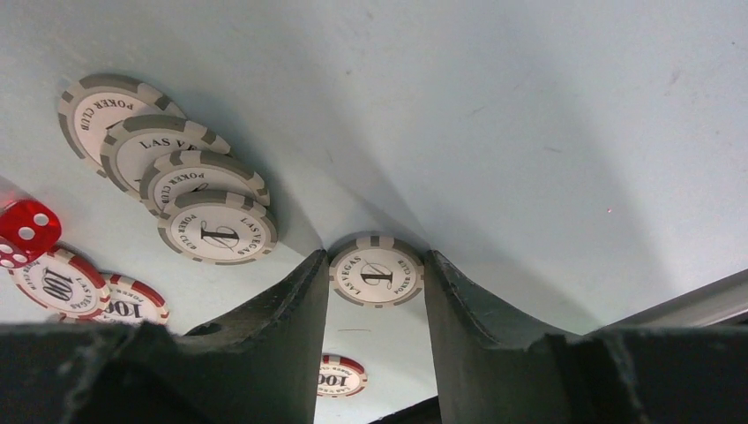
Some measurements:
(1) How far are the tips of the gripper jaws from the red die located at (29, 223)?
[1] 54.7 centimetres [2] 25.8 centimetres [3] 12.2 centimetres [4] 115.9 centimetres
Solution: [3]
